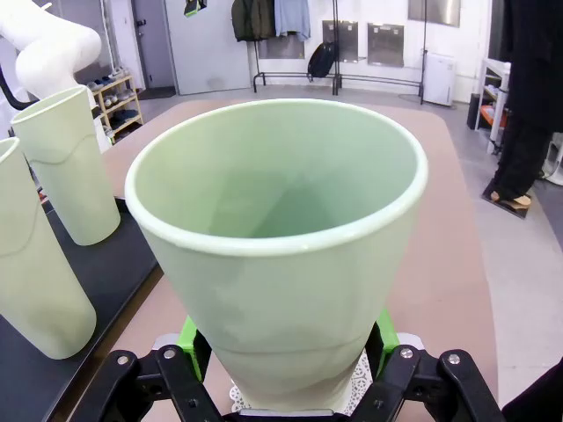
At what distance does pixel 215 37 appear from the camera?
3.505m

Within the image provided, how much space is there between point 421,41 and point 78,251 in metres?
3.881

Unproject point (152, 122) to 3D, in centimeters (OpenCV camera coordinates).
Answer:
(-27.3, -20.6, 60.9)

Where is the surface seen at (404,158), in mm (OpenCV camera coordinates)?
(34, -18, 85)

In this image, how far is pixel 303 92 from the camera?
353.5cm

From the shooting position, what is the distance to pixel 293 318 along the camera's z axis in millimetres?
70

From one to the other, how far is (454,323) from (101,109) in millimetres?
3175

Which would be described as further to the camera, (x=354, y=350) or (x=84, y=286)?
(x=84, y=286)

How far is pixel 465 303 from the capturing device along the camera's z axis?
22.3 cm

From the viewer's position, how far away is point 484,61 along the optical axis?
7.642 ft

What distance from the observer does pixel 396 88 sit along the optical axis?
3478 mm

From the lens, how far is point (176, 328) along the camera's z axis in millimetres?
226

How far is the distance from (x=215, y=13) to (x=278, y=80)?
120.9 cm

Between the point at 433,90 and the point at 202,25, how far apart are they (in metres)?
2.906

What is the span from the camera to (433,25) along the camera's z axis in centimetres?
286.6

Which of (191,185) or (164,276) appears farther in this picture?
(164,276)

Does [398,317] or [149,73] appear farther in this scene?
[149,73]

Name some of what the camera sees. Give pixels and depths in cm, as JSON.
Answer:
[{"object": "lacy white coaster", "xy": [356, 387], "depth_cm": 18.0}, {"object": "cup", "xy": [281, 255], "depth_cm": 5.5}]
